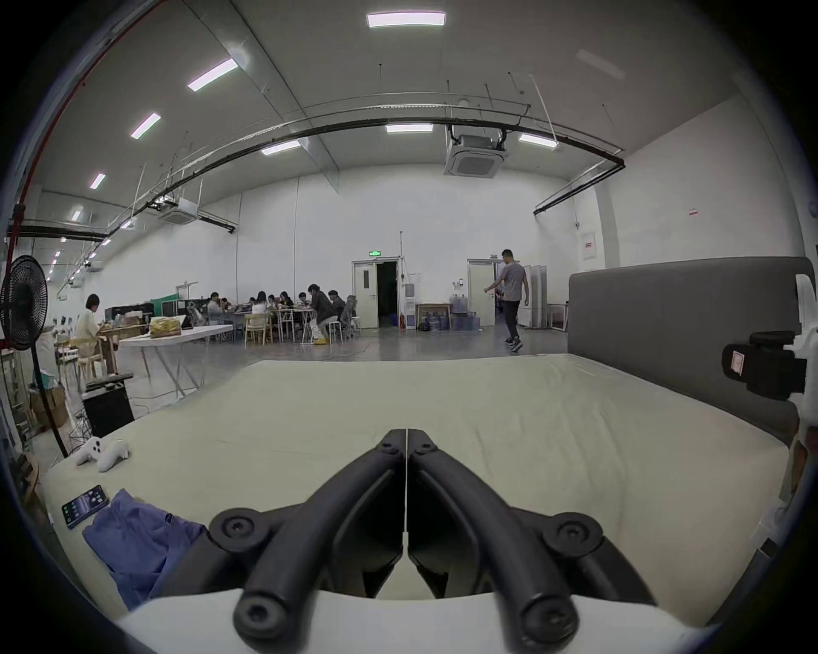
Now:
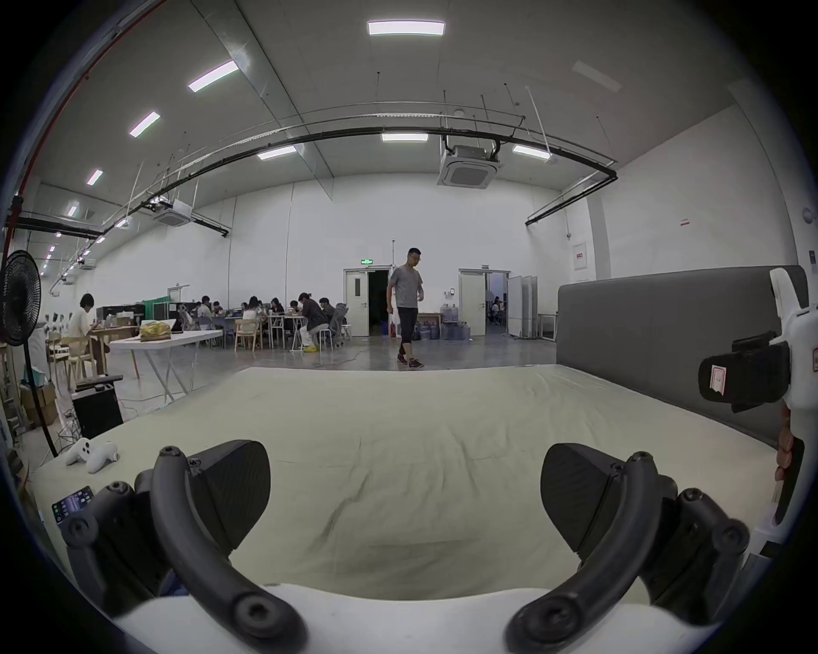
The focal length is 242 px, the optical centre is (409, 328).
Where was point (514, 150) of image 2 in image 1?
[520, 138]
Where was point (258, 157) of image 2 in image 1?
[262, 153]
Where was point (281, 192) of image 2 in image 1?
[287, 186]
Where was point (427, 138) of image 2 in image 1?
[432, 128]
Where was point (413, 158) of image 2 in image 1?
[419, 149]
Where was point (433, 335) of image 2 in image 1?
[443, 325]
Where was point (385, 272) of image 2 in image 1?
[393, 264]
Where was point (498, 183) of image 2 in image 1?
[505, 172]
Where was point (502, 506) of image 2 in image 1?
[518, 493]
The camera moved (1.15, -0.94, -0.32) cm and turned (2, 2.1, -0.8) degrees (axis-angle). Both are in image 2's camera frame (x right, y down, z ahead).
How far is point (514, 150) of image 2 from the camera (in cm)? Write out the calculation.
Same point in image 1: (520, 138)
Lens distortion: too large to triangulate
Estimated depth ~ 505.2 cm
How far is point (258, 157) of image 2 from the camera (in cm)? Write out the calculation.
Same point in image 1: (262, 153)
Lens distortion: too large to triangulate
Estimated depth ~ 483.7 cm
